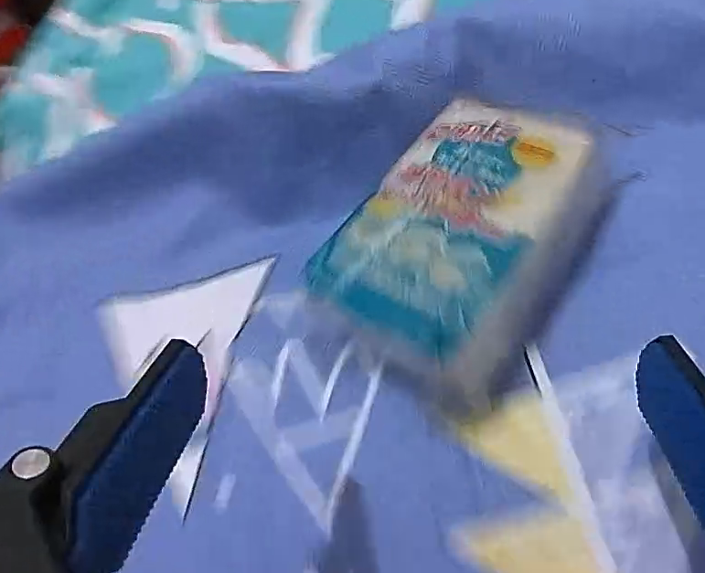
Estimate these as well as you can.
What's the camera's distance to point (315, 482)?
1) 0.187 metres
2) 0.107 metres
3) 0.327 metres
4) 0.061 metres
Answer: 1) 0.187 metres
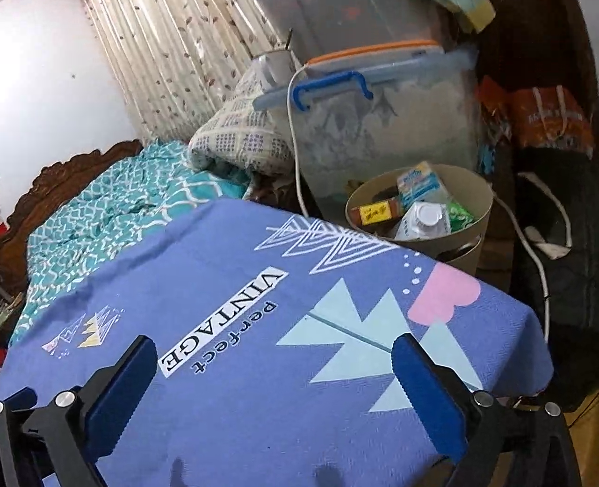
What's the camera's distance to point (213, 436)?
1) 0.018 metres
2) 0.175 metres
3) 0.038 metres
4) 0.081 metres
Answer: 2) 0.175 metres
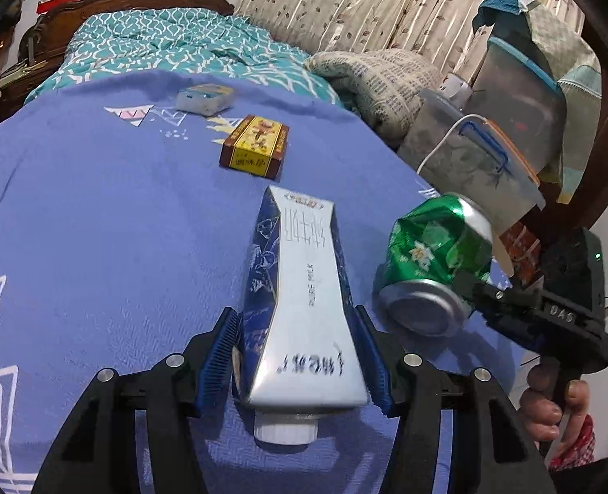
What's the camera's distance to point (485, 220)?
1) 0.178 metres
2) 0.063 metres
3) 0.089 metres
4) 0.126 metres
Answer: 4) 0.126 metres
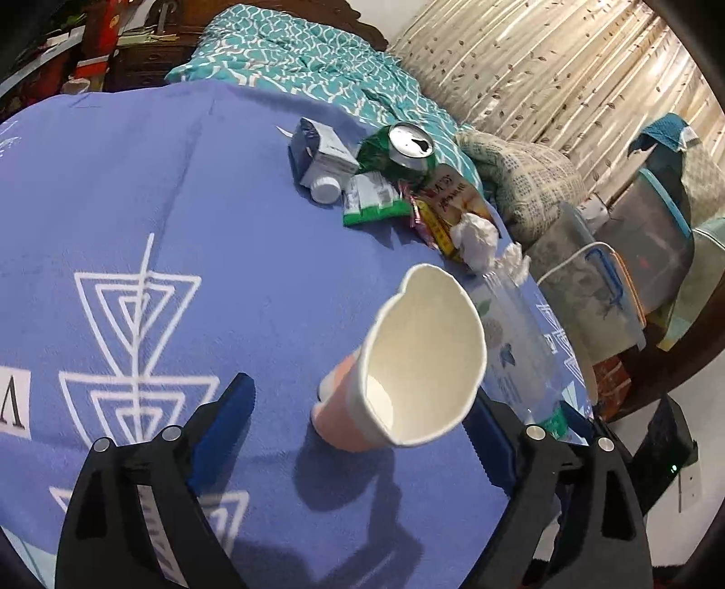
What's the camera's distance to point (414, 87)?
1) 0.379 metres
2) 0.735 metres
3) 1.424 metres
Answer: 3) 1.424 metres
